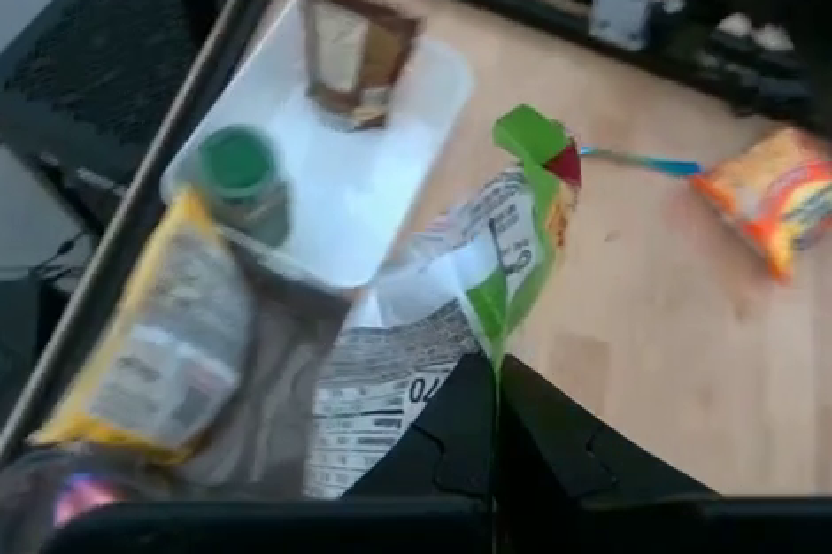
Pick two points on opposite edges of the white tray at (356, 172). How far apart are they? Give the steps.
Actual size: about 16.0 cm
Edges: (229, 84), (423, 183)
Size in the image = sqrt((423 - 229)^2 + (183 - 84)^2) = 218 px
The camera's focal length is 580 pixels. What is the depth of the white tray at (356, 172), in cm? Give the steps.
Depth = focal length * actual size / size in the image = 580 * 16.0 / 218 = 42.6 cm
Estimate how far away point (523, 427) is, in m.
0.077
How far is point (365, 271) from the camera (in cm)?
41.9
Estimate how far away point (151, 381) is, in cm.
26.5
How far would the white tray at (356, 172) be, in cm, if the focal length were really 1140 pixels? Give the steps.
Depth = focal length * actual size / size in the image = 1140 * 16.0 / 218 = 83.7 cm
